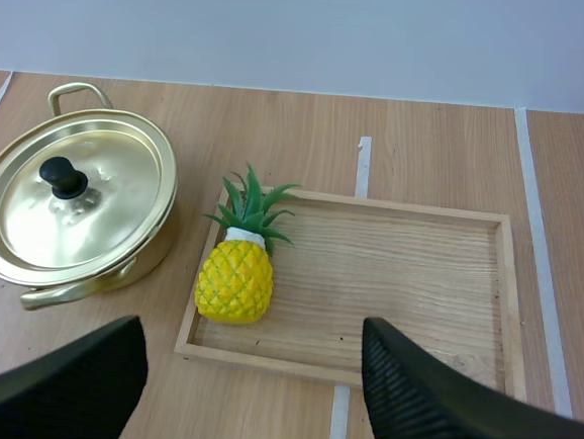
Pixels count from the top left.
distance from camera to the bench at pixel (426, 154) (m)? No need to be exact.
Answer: It's roughly 0.40 m from the lens.
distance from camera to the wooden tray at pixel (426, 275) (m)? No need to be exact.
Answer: It's roughly 0.33 m from the lens.
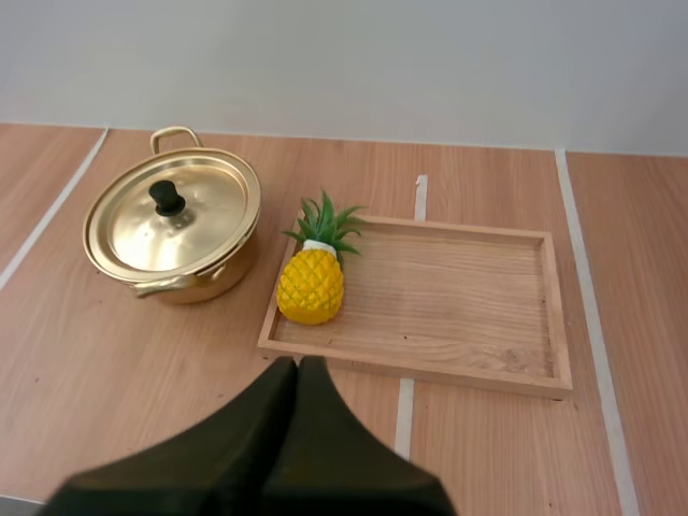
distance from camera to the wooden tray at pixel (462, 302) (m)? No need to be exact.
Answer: It's roughly 0.39 m from the lens.
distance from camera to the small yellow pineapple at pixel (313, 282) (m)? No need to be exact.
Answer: It's roughly 0.35 m from the lens.
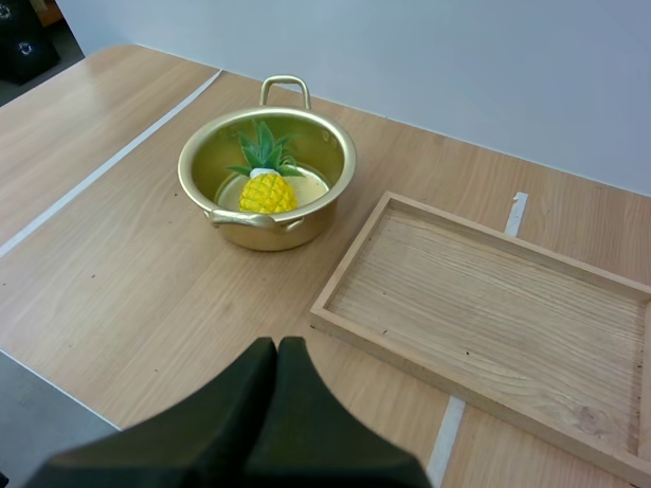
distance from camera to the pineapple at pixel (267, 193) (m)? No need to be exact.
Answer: It's roughly 0.38 m from the lens.
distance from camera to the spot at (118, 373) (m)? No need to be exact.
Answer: It's roughly 0.33 m from the lens.
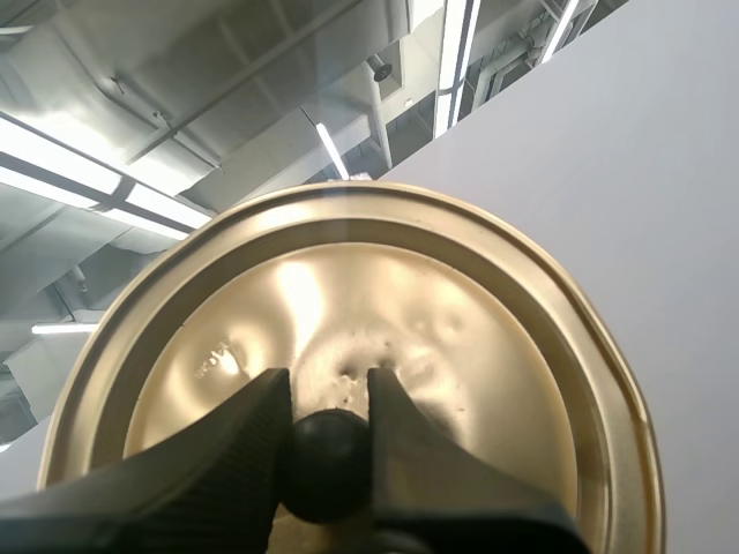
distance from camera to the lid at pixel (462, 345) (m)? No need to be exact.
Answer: It's roughly 0.14 m from the lens.
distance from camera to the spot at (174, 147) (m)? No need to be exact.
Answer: It's roughly 2.09 m from the lens.
